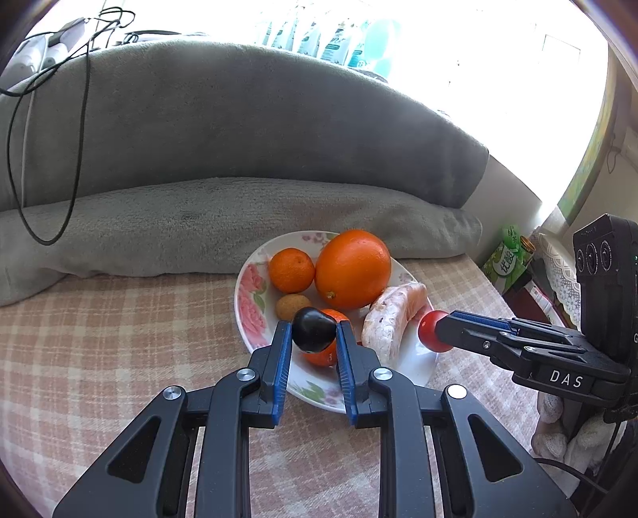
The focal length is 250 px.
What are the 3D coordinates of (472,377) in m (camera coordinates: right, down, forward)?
(0.172, 0.122, 0.205)

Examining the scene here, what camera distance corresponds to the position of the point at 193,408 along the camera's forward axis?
64 millimetres

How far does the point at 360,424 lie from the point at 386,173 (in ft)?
0.886

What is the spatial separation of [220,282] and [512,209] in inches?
28.25

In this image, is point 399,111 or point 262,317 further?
point 399,111

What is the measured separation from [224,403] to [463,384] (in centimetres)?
23.9

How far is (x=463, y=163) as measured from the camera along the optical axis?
0.296 metres

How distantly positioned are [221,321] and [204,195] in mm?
104

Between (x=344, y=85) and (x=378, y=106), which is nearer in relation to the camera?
(x=344, y=85)

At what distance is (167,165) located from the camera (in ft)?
0.560

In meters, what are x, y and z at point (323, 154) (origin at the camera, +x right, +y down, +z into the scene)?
(0.009, -0.109, 0.226)

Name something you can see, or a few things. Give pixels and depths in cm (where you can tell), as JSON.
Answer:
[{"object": "flowered plate", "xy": [249, 295], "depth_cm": 17.7}, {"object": "peeled pomelo segment", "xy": [393, 317], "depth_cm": 16.3}, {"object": "small brown fruit", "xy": [292, 306]}, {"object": "red tomato", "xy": [432, 336], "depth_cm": 15.3}, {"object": "dark plum", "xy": [314, 334], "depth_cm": 12.0}, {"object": "grey rolled blanket", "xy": [223, 223], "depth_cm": 18.9}]

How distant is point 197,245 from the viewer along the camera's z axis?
0.183 metres

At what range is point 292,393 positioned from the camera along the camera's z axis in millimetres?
128

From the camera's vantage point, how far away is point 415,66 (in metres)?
0.830

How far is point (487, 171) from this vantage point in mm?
348

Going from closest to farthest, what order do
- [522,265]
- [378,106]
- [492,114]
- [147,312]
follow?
1. [147,312]
2. [378,106]
3. [522,265]
4. [492,114]

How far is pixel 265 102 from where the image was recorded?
16.9cm
